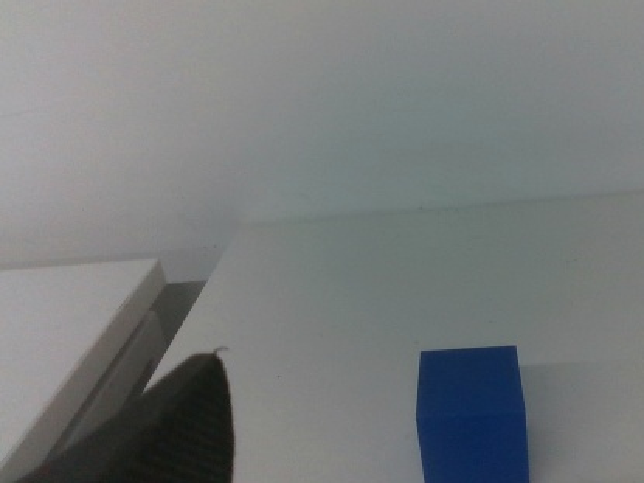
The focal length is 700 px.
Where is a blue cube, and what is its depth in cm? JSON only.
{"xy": [469, 404], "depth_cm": 31.4}
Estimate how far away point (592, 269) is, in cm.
51.5
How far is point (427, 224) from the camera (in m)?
0.610
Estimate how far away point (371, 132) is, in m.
0.603
